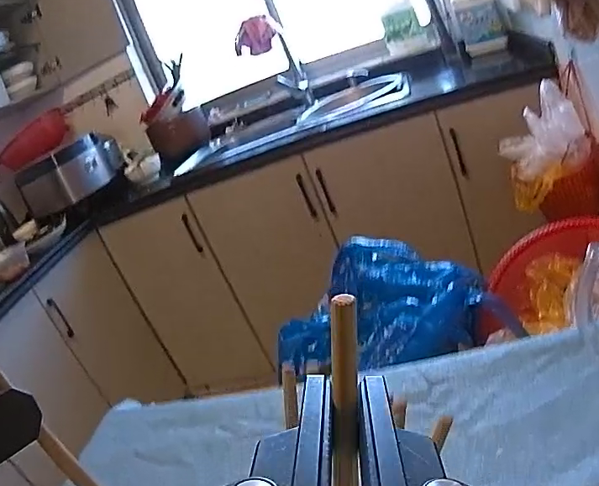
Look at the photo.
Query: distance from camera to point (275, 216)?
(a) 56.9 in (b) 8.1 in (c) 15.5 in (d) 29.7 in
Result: a
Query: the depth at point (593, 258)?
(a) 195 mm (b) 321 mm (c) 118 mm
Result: b
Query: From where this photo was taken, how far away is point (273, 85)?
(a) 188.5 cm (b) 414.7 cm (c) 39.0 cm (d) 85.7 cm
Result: a
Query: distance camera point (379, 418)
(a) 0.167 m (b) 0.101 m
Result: b
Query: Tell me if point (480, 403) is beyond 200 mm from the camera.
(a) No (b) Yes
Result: b
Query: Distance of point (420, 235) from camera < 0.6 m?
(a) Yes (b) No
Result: b
